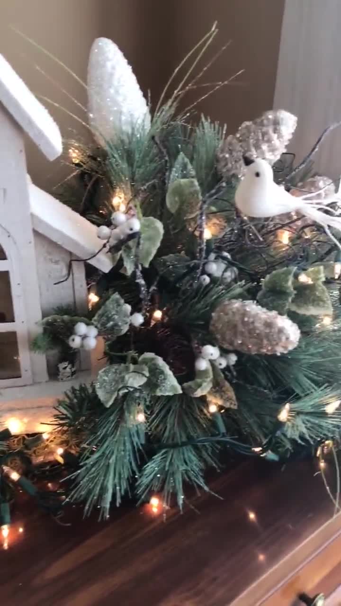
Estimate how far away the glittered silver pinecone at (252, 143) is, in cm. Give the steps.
Edge pixels: (217, 162), (296, 126)
True size ~ 9.2 cm
Size in pixels = sqrt((296 - 217)**2 + (162 - 126)**2) = 87 px
Focal length ~ 560 px
Distance from the camera = focal length * true size / size in pixels = 560 * 9.2 / 87 = 59.2 cm
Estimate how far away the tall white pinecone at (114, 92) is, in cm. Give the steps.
Edge pixels: (93, 42), (130, 134)
True size ~ 12.0 cm
Size in pixels = sqrt((130 - 93)**2 + (134 - 42)**2) = 99 px
Distance from the camera = focal length * true size / size in pixels = 560 * 12.0 / 99 = 67.9 cm
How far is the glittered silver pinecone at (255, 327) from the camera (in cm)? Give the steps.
Edge pixels: (210, 318), (300, 338)
True size ~ 9.2 cm
Size in pixels = sqrt((300 - 210)**2 + (338 - 318)**2) = 92 px
Distance from the camera = focal length * true size / size in pixels = 560 * 9.2 / 92 = 56.0 cm
